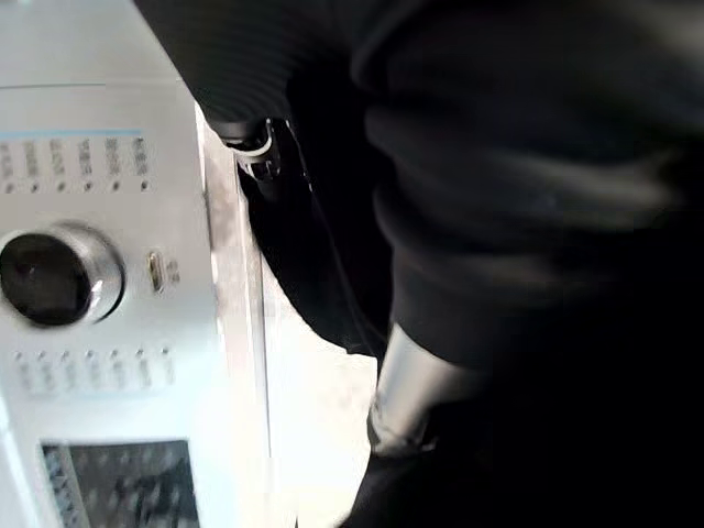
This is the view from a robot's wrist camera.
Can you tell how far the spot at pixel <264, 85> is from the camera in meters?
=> Roughly 0.077 meters
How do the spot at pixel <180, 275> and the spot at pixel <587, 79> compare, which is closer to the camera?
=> The spot at pixel <587, 79>
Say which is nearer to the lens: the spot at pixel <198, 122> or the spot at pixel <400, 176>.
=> The spot at pixel <400, 176>
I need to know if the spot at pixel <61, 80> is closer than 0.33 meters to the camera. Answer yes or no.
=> Yes
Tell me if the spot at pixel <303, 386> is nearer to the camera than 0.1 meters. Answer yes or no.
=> No
